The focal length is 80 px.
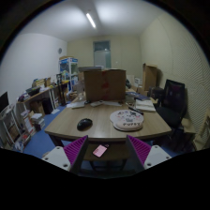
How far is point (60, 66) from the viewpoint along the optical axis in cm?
314.8

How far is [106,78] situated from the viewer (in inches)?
30.42

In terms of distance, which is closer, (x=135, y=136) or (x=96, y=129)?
(x=135, y=136)

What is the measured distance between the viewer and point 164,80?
1710 millimetres

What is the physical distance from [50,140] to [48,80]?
6.652 feet

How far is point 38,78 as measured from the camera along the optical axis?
6.512 feet

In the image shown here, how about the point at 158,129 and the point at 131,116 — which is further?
the point at 131,116

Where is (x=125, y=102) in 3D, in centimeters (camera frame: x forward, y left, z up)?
(79.1, -19.6, 2.1)

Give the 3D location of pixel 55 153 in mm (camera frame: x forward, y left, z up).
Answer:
(76, 63, -62)

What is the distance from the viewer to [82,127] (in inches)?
17.26

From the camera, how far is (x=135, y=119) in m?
0.501

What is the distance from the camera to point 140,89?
2.546 m

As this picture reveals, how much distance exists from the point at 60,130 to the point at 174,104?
157.7 centimetres

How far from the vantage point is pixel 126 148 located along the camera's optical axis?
1.959 feet

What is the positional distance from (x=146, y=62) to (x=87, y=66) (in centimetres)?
287.2

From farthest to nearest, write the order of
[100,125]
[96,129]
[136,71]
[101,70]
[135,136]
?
1. [136,71]
2. [101,70]
3. [100,125]
4. [96,129]
5. [135,136]

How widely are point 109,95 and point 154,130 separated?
57.1 cm

